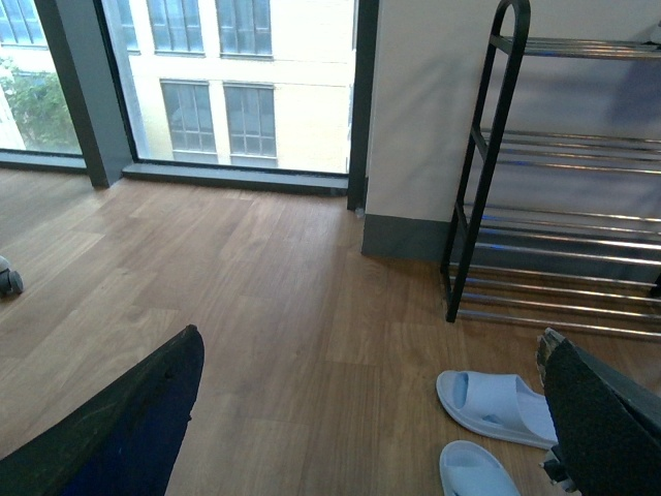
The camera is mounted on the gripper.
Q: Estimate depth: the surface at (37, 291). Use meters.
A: The surface at (37, 291) sits about 0.928 meters away.
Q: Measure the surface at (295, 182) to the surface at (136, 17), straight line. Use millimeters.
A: roughly 753 millimeters
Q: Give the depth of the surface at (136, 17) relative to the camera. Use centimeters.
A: It's 134.6 centimeters away.
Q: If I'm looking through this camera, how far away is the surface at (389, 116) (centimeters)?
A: Estimated at 82.6 centimeters.
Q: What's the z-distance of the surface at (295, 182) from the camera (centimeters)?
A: Roughly 138.0 centimeters.
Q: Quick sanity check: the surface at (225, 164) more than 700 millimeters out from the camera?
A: yes
